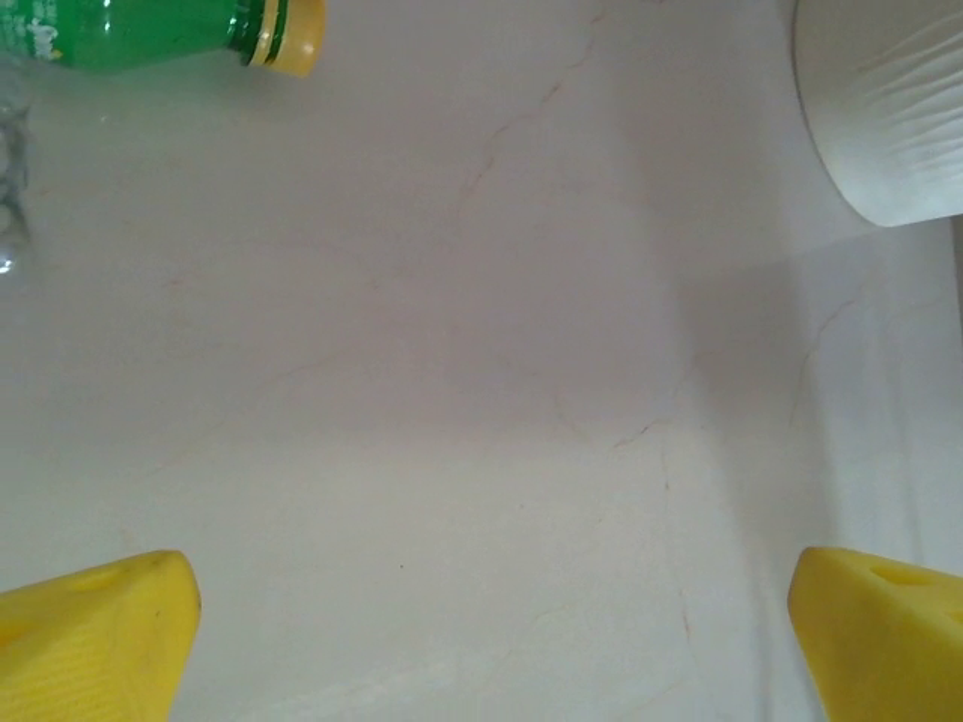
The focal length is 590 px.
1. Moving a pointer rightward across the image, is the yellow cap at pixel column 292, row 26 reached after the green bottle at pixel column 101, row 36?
Yes.
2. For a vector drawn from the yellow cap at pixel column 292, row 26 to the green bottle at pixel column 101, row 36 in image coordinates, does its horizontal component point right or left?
Left.
